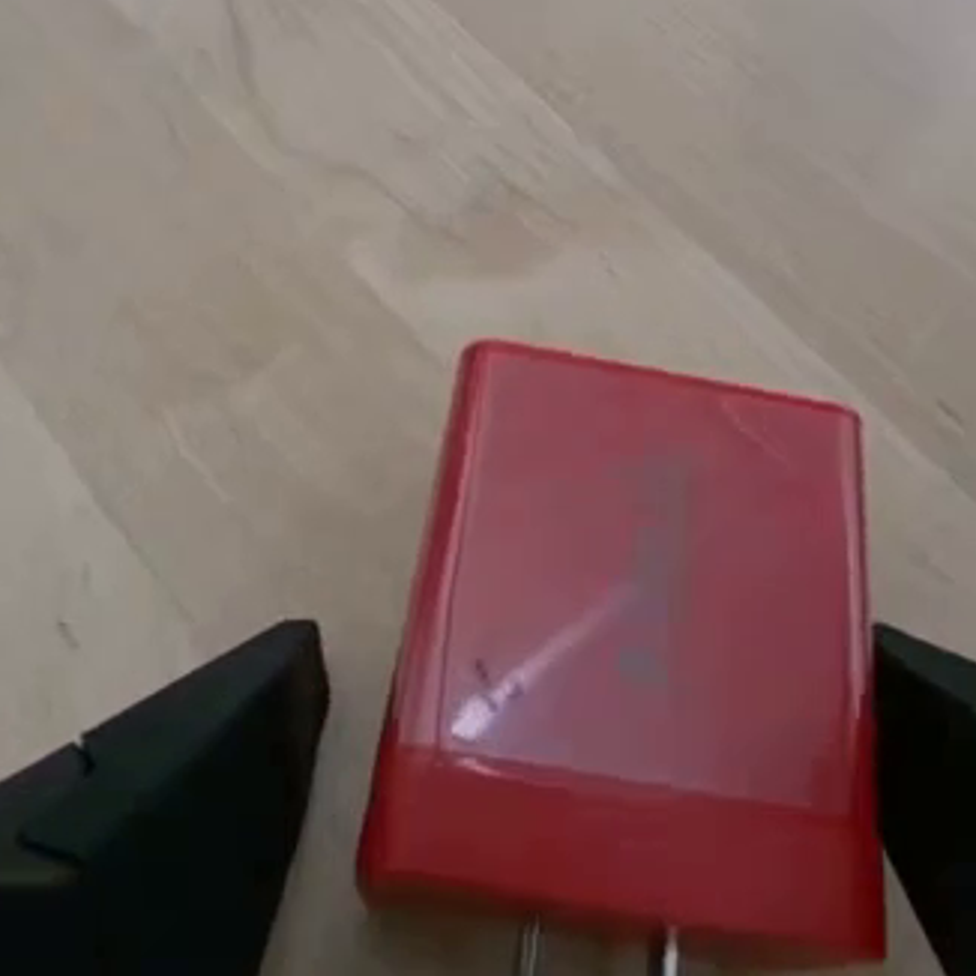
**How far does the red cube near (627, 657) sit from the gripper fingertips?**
About 2.6 centimetres.

